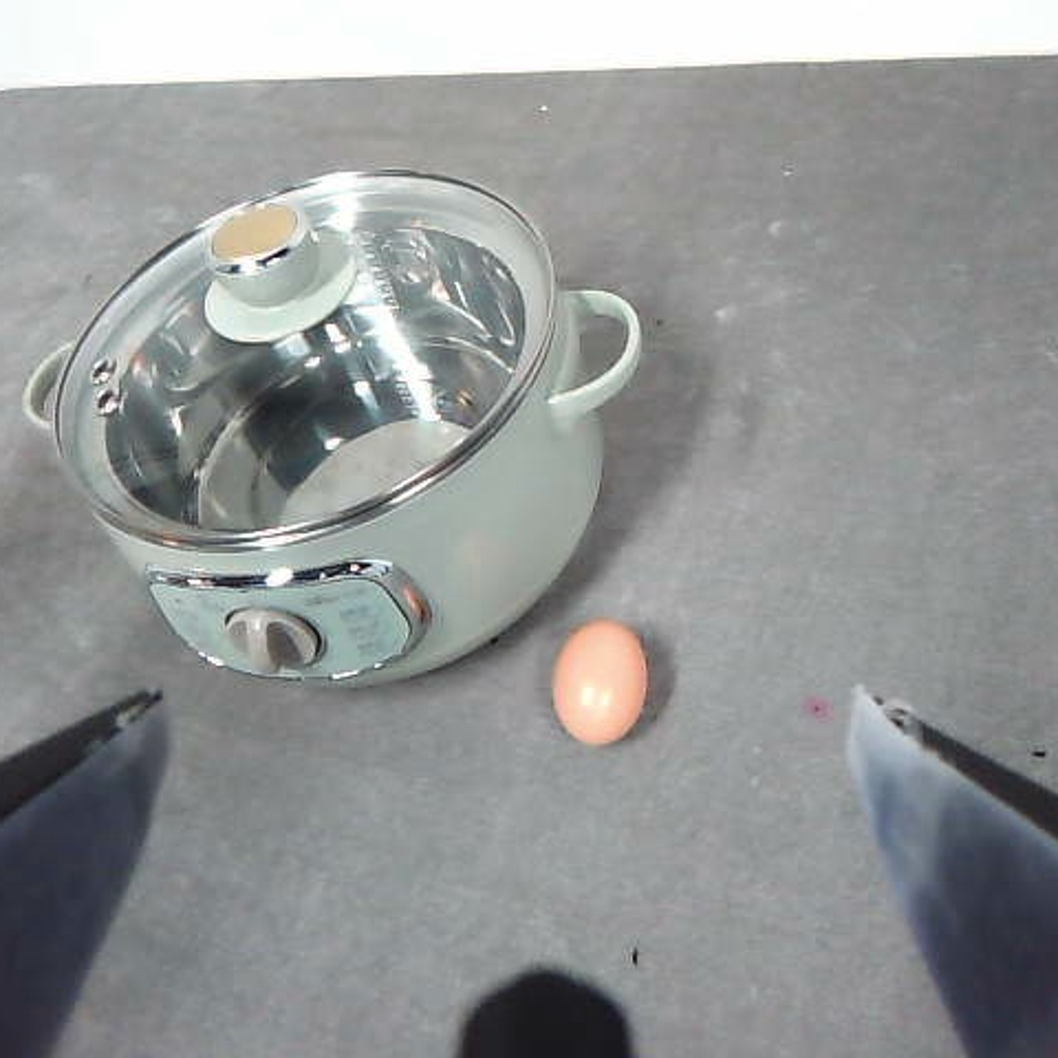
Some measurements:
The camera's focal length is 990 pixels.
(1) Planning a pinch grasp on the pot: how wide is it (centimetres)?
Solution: ~22.3 centimeters
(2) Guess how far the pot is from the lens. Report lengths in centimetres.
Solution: ~39.1 centimeters
